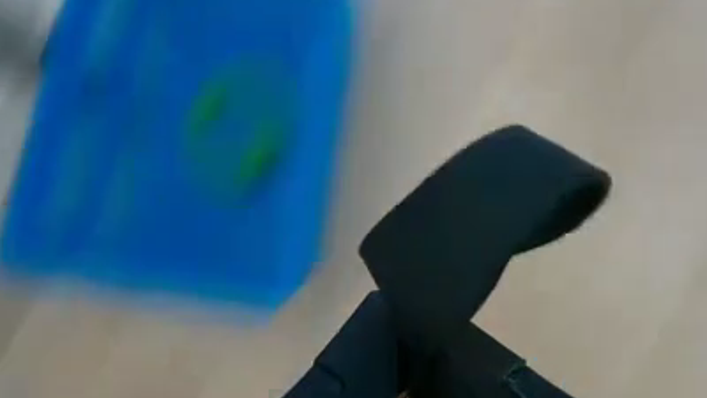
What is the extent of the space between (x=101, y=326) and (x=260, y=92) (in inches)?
4.91

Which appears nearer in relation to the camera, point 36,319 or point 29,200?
point 29,200

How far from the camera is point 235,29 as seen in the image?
267mm

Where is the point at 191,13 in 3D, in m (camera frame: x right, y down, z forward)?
(-0.077, -0.088, 0.273)

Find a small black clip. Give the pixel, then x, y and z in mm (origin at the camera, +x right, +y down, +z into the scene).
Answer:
[481,221], at (19, 3, 83)

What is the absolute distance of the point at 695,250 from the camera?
200 millimetres

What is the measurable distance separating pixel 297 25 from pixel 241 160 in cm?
6.7

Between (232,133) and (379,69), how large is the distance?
0.07 m

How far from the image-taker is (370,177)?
237 mm

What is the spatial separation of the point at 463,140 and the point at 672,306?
3.78 inches

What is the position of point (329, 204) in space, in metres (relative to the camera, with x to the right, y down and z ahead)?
(-0.010, 0.002, 0.236)

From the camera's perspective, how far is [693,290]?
0.647 ft

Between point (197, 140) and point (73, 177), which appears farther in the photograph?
point (197, 140)

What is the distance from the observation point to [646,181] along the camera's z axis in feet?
0.69

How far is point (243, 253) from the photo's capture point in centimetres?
23.8

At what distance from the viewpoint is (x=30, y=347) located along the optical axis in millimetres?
253

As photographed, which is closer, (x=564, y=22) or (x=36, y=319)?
(x=564, y=22)

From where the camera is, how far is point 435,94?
0.786 feet
